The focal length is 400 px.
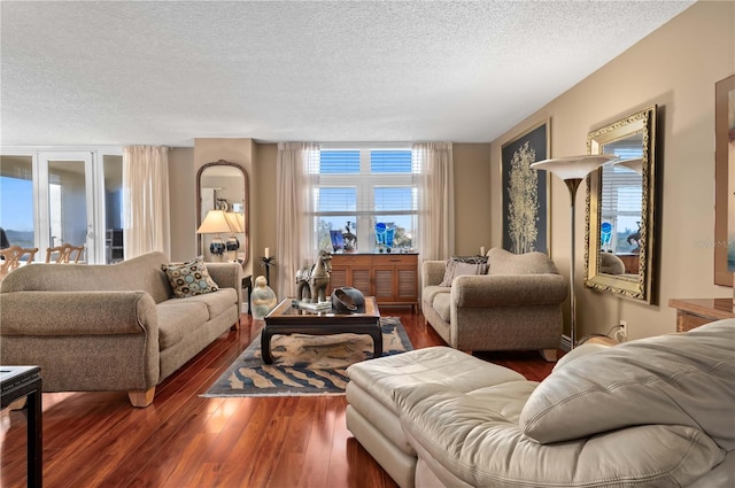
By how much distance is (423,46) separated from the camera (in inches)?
108

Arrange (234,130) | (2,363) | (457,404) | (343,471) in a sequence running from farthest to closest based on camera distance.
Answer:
(234,130)
(2,363)
(343,471)
(457,404)

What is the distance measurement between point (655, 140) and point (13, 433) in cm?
416

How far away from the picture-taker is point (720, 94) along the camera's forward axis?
6.91 ft

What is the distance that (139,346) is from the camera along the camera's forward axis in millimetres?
2398

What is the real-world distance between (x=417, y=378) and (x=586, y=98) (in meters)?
2.93

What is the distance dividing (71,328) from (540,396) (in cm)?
258

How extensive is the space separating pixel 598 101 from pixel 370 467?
3.19 metres

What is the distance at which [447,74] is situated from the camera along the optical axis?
323 centimetres

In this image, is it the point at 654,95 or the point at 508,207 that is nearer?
the point at 654,95

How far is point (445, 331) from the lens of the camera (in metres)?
3.56

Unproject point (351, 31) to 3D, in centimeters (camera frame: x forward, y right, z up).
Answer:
(256, -10, 137)

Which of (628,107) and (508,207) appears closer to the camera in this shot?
(628,107)

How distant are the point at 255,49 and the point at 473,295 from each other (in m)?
2.45

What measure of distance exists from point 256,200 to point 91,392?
3.57 m

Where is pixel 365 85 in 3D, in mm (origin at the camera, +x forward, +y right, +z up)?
(3494, -15, 1402)

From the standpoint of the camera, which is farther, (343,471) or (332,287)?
(332,287)

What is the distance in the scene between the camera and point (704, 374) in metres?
0.75

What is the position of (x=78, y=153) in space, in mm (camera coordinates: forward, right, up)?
(5914, -4323, 1358)

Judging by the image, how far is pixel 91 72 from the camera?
3219mm

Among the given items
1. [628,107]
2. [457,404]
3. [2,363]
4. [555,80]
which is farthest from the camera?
[555,80]

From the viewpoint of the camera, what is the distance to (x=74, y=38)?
2.66 meters

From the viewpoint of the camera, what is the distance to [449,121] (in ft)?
15.3
